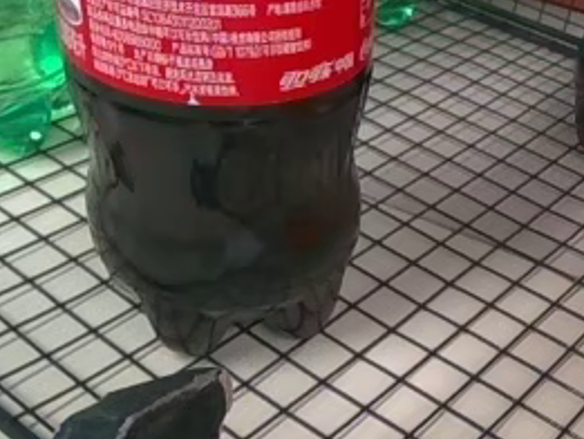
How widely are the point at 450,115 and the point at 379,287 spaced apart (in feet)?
0.328

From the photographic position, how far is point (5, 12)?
0.251 m

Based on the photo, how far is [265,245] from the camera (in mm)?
190

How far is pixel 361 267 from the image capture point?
0.242 meters

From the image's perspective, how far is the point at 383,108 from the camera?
0.316m

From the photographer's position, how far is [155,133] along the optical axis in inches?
6.97

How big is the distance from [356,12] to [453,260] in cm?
9.3

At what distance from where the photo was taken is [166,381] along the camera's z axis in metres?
0.093

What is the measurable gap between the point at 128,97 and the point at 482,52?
0.704ft

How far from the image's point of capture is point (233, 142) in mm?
176

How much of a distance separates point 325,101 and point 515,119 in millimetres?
154

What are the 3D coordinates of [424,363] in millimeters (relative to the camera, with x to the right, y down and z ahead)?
(32, 35, 212)

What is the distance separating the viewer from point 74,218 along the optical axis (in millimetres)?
257

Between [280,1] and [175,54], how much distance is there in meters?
0.021

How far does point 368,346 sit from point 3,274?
94 mm

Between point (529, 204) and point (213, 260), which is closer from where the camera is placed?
point (213, 260)

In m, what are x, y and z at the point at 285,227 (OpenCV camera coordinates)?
(-0.001, 0.002, 0.189)

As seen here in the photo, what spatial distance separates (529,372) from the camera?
8.27 inches

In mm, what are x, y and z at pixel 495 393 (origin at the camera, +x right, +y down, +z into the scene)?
(48, 41, 204)
